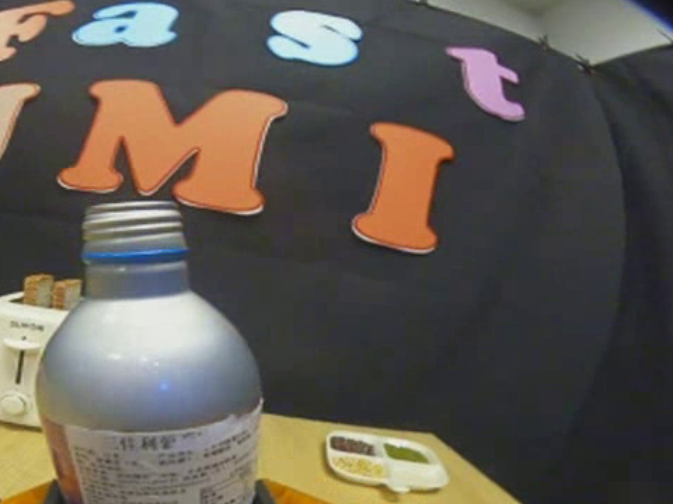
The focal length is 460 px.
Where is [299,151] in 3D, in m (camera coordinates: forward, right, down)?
(0.891, -0.060, -0.224)

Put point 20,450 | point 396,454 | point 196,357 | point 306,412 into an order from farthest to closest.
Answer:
point 306,412, point 396,454, point 20,450, point 196,357

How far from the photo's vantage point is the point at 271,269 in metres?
0.88

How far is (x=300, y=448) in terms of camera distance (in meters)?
0.62

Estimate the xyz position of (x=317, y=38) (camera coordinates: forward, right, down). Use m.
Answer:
(0.907, 0.010, -0.527)

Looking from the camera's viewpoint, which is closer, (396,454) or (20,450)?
(20,450)

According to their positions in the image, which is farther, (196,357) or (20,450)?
(20,450)

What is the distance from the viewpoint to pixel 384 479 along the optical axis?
1.773ft

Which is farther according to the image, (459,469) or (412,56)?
(412,56)

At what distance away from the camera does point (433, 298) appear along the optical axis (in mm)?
939

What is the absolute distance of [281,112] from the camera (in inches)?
34.90

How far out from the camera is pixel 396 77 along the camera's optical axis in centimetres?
93.8

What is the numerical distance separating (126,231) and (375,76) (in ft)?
3.09

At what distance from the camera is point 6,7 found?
2.527 ft

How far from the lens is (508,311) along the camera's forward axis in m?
0.97

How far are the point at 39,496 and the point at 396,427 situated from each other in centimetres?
91.1

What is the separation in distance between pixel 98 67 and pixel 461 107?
77.7 centimetres

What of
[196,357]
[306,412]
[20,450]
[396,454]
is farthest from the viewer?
[306,412]

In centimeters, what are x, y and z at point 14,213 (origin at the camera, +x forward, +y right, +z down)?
(76.5, -63.2, -11.7)

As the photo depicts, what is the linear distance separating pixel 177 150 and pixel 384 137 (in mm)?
416

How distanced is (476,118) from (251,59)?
496 millimetres

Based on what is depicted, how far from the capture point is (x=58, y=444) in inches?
3.54

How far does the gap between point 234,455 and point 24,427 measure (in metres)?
0.47
